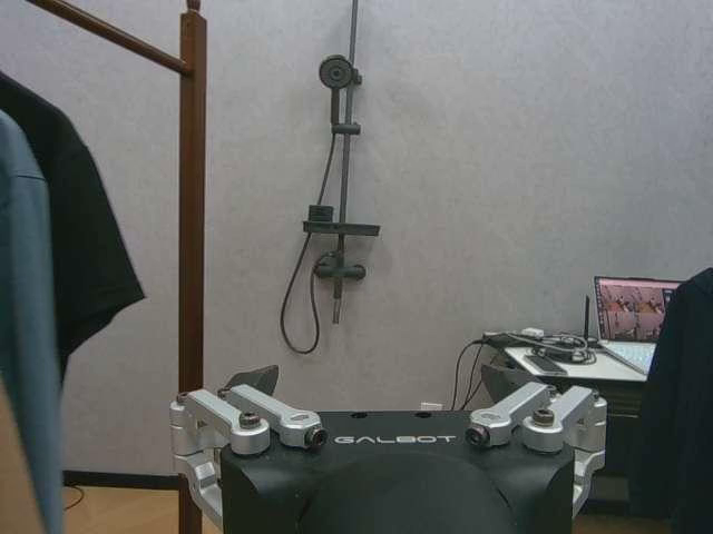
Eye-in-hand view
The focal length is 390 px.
Q: How far is pixel (381, 87) from me, looking through this camera in feet? No need to be exact. Return JSON.
A: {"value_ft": 5}
Q: Any idea how far pixel (271, 67) is from pixel (321, 197) in feet? No need to be exact. Return JSON.
A: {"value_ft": 2}
Q: Pixel (321, 197) — depth in feet? No need to be exact. Return JSON.
A: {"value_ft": 5}
Q: how about pixel (159, 147), is it farther than 2 ft from the camera
Return JSON.
A: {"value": true}
Q: How far away from the viewer does pixel (269, 102) sit in feet? No need to be exact. Return JSON.
A: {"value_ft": 5}
